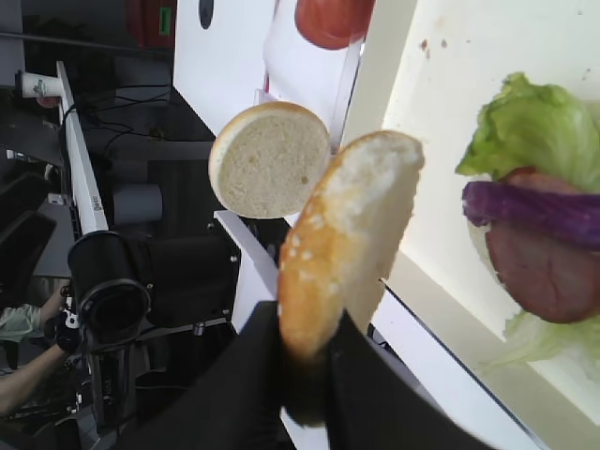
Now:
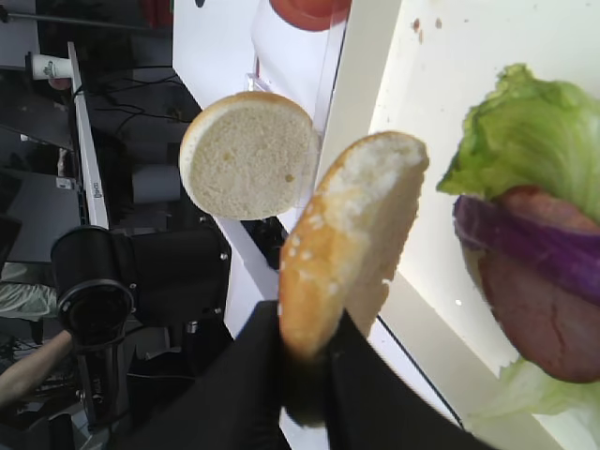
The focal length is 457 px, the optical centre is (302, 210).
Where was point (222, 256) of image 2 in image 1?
[232, 258]
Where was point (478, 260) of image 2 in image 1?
[485, 233]
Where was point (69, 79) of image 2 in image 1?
[59, 97]
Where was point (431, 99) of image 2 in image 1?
[437, 107]
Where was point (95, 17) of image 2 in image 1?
[79, 38]
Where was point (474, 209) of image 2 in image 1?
[483, 189]
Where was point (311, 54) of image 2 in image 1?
[323, 71]
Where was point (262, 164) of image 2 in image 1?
[282, 167]
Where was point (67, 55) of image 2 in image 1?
[55, 74]
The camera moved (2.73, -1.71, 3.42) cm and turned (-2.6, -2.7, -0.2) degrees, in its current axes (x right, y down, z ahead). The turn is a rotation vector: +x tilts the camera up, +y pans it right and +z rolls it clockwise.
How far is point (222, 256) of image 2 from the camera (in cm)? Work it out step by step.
In image 1: (232, 258)
Lens distortion: small
Without the rotation = (232, 258) rotated by (2.6, 2.7, 0.2) degrees = (254, 237)
Shift in x = 254 − 222 = 32 px
Pixels from centre = 254 − 302 = -48 px
Depth = (focal length × move right − pixels from centre × move ahead) ÷ shift = (457 × 2.73 − (-48) × 3.42) ÷ 32 = (1247.61 − (-164.16)) ÷ 32 = 1411.77 ÷ 32 = 44.1 cm
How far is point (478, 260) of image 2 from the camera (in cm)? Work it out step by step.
In image 1: (485, 233)
Lens distortion: small
Without the rotation = (485, 233) rotated by (2.6, 2.7, 0.2) degrees = (510, 213)
Shift in y = 213 − 260 = -47 px
Pixels from centre = 213 − 210 = 3 px
Depth = (focal length × move down − pixels from centre × move ahead) ÷ shift = (457 × (-1.71) − 3 × 3.42) ÷ (-47) = (-781.47 − 10.26) ÷ (-47) = -791.73 ÷ (-47) = 16.8 cm
